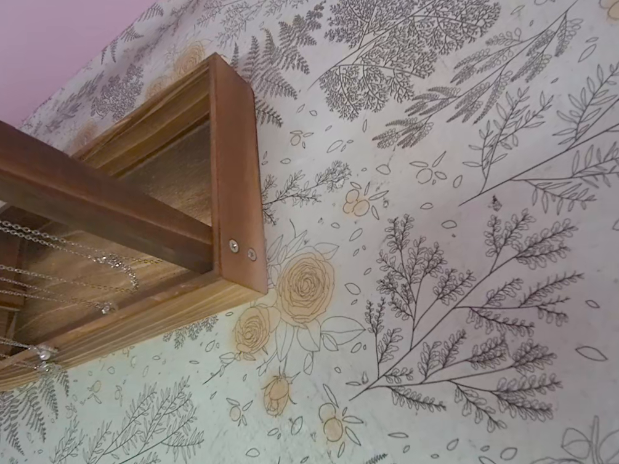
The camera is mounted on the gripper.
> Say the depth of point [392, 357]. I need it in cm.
19.1 centimetres
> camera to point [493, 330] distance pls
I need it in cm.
17.1 centimetres
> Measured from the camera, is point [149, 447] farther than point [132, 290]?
nope
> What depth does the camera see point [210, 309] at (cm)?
25.4 centimetres
